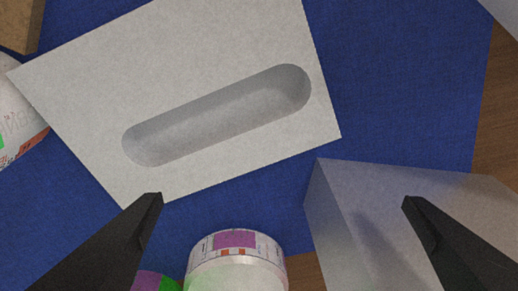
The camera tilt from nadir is 29 deg.
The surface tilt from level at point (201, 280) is 0 deg.
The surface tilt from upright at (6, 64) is 0 deg.
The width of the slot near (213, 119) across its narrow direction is 30 mm.
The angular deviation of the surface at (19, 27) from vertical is 90 deg.
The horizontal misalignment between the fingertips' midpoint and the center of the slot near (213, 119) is 37 mm.
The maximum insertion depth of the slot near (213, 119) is 18 mm.
